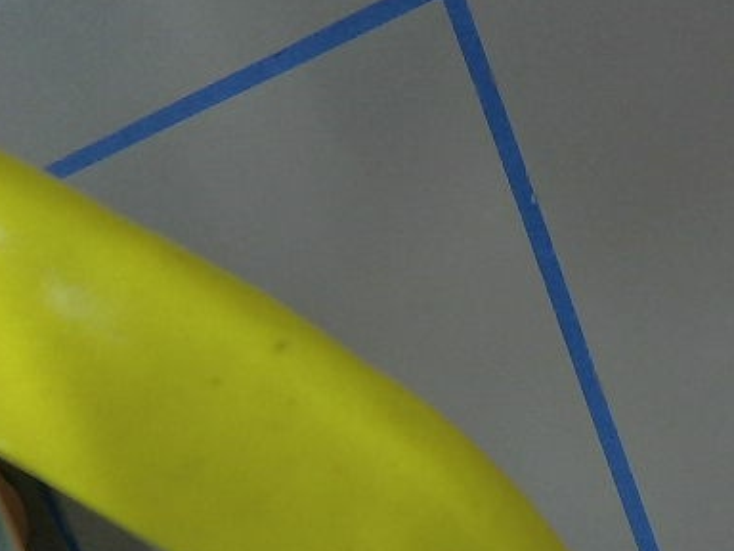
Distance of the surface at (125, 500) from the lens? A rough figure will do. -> 4 inches
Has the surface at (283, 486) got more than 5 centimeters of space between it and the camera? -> yes
